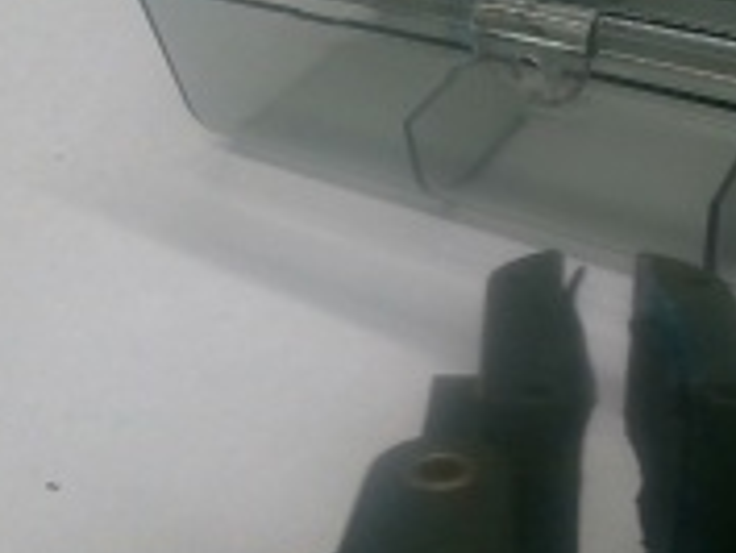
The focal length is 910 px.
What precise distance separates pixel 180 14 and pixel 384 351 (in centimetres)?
7.9

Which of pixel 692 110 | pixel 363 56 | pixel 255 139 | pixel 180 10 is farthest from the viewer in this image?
pixel 255 139

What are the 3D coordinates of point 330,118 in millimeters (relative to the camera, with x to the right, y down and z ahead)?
(-7, -31, 183)

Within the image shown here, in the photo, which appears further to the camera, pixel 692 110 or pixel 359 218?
pixel 359 218

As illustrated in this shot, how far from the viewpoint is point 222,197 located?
0.670ft

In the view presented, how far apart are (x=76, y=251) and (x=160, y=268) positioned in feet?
0.069

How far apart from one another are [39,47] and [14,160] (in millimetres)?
53

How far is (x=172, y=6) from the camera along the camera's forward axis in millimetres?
186

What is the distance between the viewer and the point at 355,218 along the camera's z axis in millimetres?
191

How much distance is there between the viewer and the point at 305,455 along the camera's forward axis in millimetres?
151

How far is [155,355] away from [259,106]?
0.056m

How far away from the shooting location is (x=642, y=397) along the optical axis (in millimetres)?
93

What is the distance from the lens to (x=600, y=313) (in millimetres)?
159

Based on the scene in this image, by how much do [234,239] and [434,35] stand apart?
6.6 cm

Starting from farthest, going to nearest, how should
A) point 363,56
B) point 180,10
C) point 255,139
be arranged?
1. point 255,139
2. point 180,10
3. point 363,56

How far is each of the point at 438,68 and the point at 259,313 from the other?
0.057m

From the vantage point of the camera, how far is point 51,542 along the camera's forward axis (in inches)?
5.87

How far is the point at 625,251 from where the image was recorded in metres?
0.161

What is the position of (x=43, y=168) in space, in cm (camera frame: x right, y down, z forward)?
(-7.3, -2.5, 22.4)

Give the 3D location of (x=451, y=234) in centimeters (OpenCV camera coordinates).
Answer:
(1.7, -0.8, 18.2)

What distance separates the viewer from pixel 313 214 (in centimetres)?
19.4

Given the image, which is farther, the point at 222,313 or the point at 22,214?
the point at 22,214

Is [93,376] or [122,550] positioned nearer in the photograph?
[122,550]
